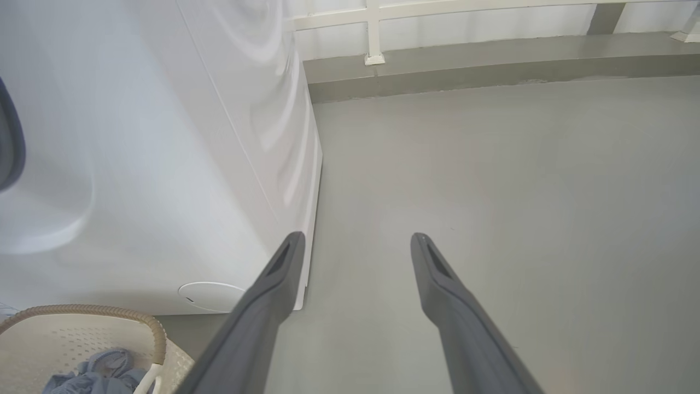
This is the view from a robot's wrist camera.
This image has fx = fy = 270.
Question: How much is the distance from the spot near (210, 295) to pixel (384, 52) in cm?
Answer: About 93.7cm.

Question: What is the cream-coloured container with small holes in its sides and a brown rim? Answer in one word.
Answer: Basket

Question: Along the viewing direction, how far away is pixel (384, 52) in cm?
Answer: About 95.3cm.

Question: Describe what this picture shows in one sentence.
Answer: Two grey gripper fingers reach over a plain grey floor, with a large white appliance and a basket holding blue-grey fabric on the left, and a pale railing at the back.

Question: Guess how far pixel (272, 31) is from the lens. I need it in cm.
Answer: About 35.0cm.

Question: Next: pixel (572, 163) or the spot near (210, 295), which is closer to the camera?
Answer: The spot near (210, 295).

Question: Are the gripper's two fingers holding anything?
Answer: No, they're empty.

